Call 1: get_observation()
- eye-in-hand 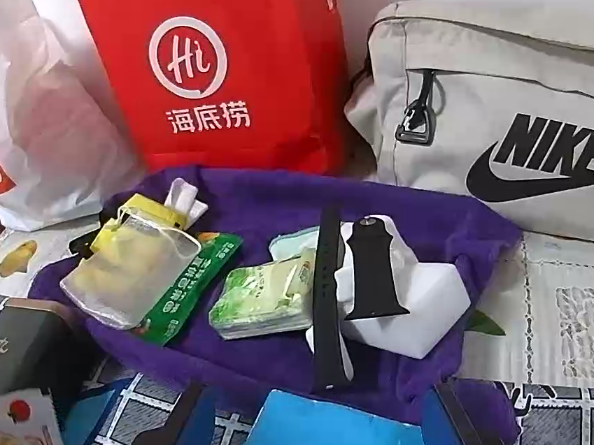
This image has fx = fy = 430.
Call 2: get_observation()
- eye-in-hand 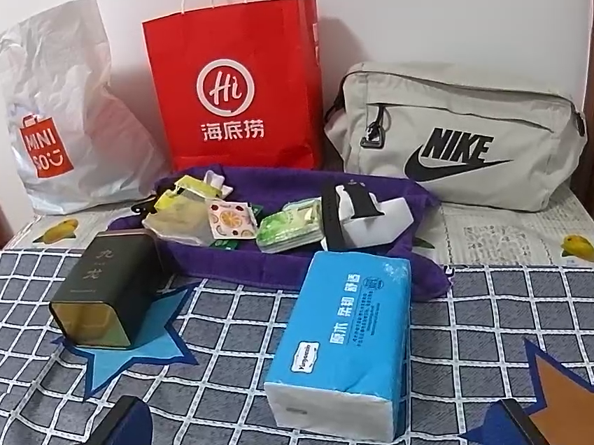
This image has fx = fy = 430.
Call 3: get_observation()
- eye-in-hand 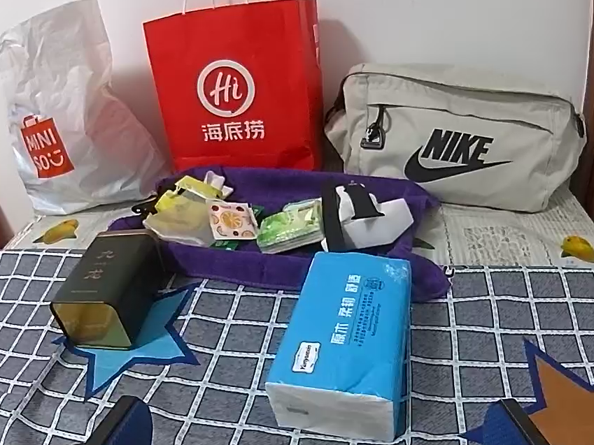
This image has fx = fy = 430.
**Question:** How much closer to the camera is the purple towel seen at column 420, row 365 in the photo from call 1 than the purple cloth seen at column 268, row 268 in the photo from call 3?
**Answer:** 202 millimetres

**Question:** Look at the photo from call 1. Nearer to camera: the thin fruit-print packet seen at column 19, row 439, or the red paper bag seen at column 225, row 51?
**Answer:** the thin fruit-print packet

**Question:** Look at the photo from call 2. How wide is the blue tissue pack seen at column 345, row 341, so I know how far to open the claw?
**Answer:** 93 millimetres

